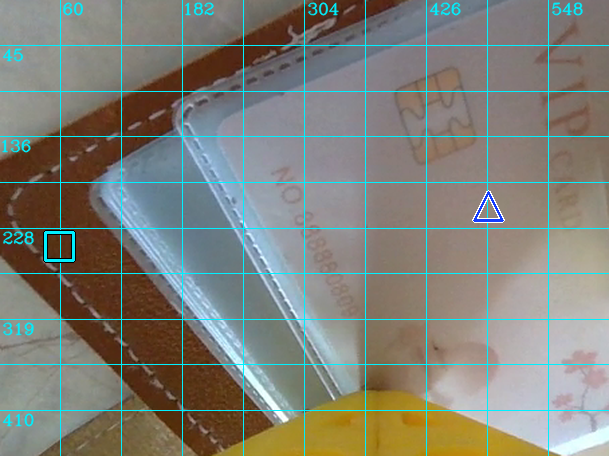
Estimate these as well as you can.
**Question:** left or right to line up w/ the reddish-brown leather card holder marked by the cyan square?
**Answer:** left

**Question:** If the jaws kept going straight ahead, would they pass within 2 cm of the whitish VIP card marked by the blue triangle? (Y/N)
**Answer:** N

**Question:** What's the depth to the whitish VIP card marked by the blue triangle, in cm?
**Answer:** 7.5 cm

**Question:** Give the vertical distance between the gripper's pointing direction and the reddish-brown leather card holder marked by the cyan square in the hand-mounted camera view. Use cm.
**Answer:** up by 3.8 cm

